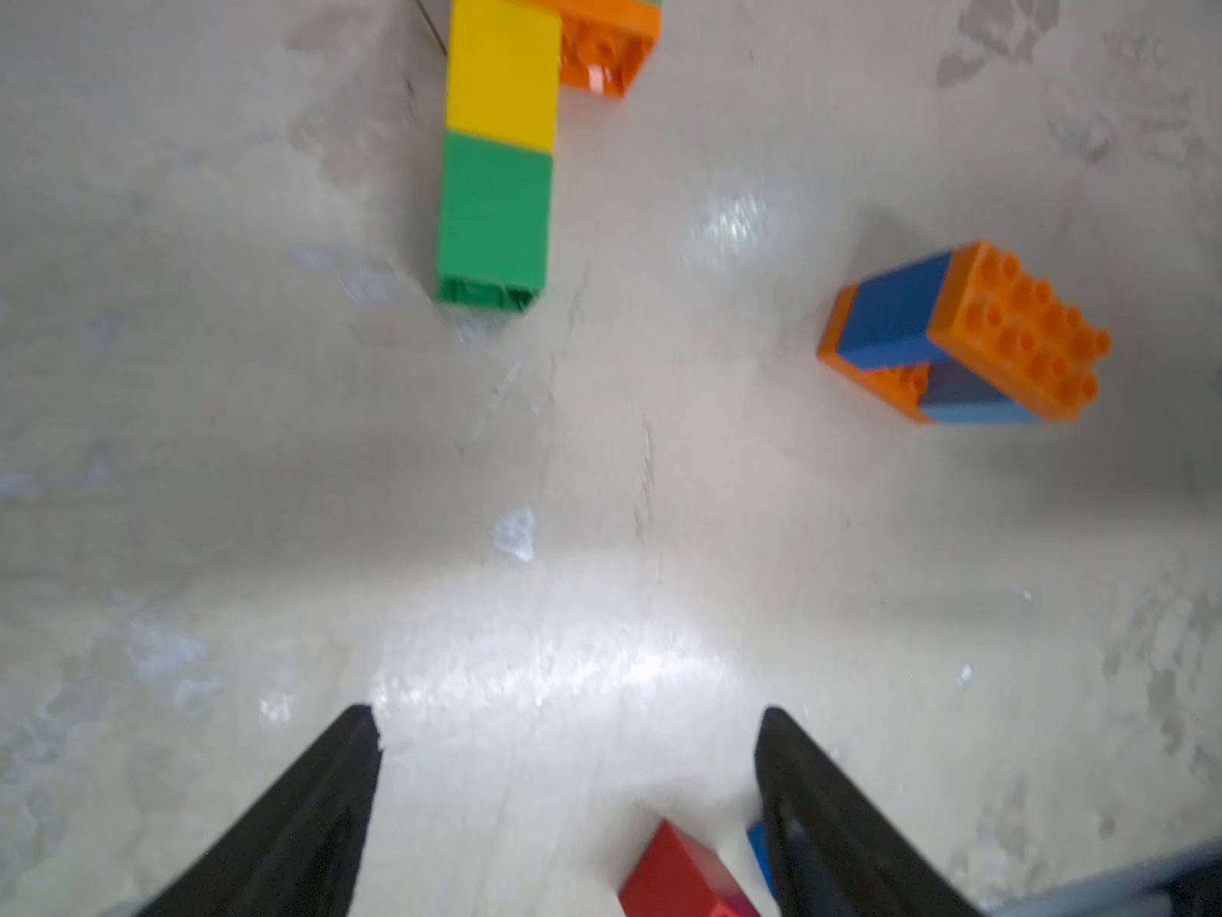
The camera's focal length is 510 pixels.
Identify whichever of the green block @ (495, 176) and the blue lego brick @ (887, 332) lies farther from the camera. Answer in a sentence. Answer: Measured from the camera, the farther of the green block @ (495, 176) and the blue lego brick @ (887, 332) is the blue lego brick.
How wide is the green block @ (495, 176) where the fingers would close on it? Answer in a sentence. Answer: The width across the green block @ (495, 176) works out to 31 millimeters.
